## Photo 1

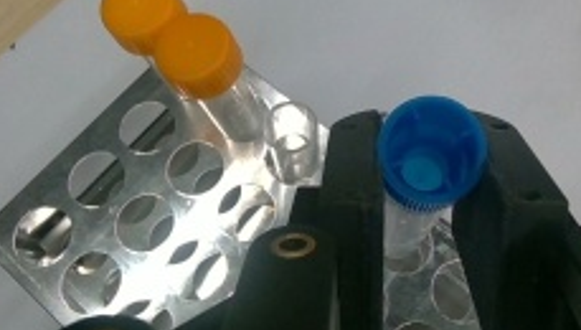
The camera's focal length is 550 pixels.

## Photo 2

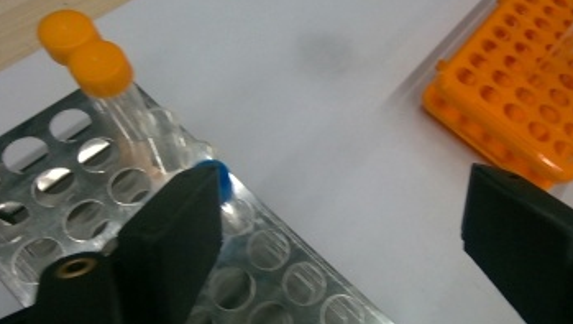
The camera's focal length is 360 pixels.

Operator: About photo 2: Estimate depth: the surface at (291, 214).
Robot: ~25.6 cm
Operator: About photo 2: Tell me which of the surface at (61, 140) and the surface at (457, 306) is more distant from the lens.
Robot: the surface at (457, 306)
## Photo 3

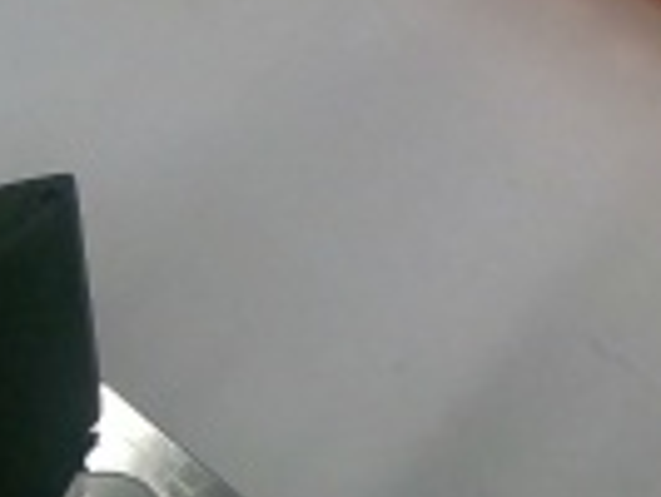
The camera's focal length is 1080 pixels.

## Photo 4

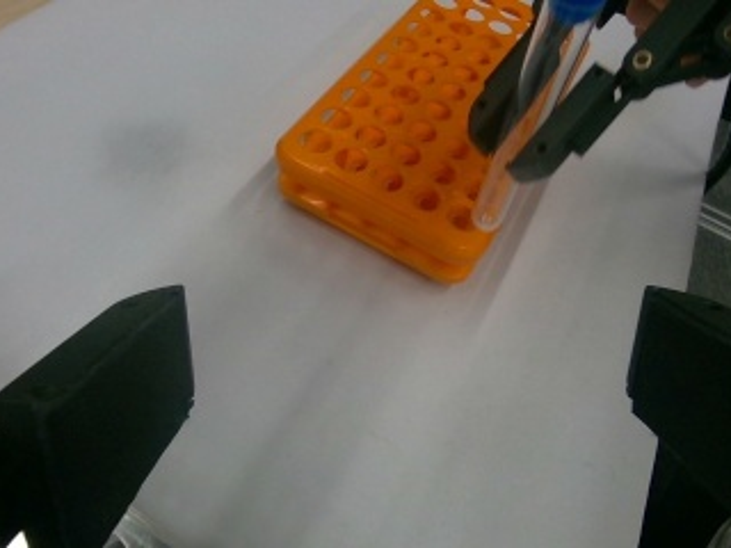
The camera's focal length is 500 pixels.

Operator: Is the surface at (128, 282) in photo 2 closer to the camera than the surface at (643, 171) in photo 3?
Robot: yep
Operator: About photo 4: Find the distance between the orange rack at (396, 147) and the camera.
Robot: ~27.8 cm
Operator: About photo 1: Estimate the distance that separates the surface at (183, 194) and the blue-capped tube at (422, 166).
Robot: ~11.2 cm
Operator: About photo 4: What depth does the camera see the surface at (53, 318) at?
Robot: ~24.8 cm
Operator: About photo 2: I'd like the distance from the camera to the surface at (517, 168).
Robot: ~26.7 cm
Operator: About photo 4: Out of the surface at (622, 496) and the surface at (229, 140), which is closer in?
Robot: the surface at (622, 496)
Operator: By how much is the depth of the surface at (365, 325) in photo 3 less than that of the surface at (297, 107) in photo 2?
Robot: 6.6 cm
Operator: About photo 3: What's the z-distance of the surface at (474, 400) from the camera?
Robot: ~22.1 cm
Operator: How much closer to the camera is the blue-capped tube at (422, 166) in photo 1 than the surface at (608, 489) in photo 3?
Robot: 11.7 cm
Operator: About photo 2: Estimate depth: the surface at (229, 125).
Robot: ~28.0 cm
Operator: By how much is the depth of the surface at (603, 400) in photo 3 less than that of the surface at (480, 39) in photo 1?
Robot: 5.2 cm
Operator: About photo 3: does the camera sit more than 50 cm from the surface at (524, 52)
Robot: nope
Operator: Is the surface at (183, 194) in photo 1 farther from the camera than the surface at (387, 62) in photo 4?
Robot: nope
